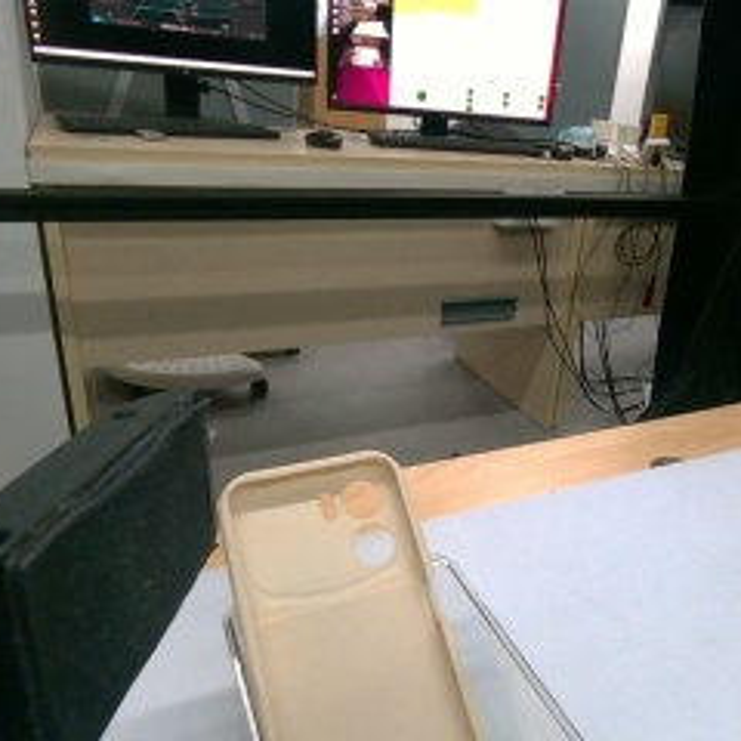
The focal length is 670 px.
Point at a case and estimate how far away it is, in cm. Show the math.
Location: (344, 619)
Edge pixels: (231, 639), (438, 587)
Size in pixels = sqrt((438 - 231)**2 + (639 - 587)**2) = 213 px
True size ~ 8.4 cm
Distance from the camera = focal length * true size / size in pixels = 670 * 8.4 / 213 = 26.4 cm
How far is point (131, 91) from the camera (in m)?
1.799
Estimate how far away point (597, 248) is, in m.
1.764
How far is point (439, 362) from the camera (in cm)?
232.5
